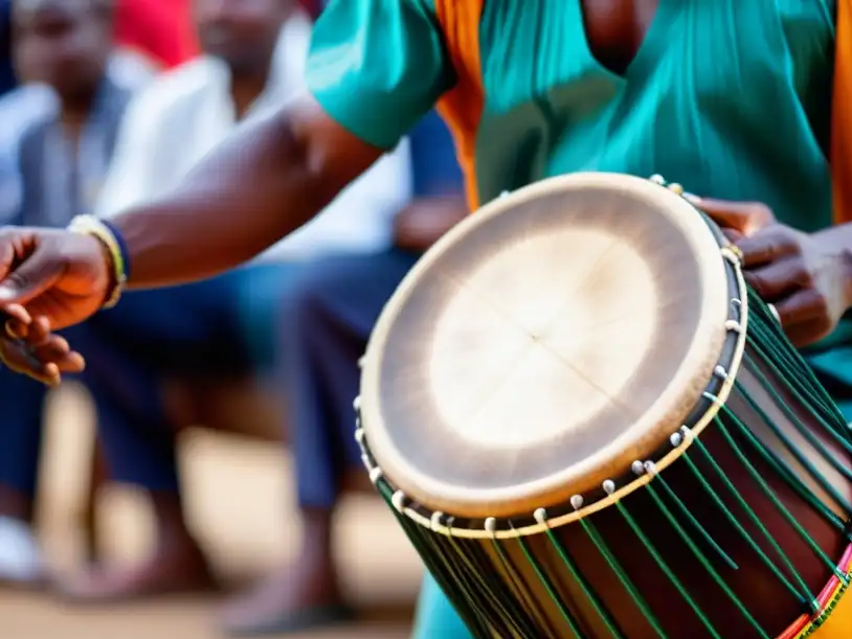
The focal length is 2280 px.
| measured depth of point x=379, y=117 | 168.2 centimeters |
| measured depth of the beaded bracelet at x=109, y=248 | 163.5 centimeters |
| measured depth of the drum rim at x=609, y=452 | 142.9 centimeters |
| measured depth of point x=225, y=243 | 168.0 centimeters |
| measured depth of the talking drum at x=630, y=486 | 143.3 centimeters |
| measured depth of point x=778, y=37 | 159.0 centimeters |
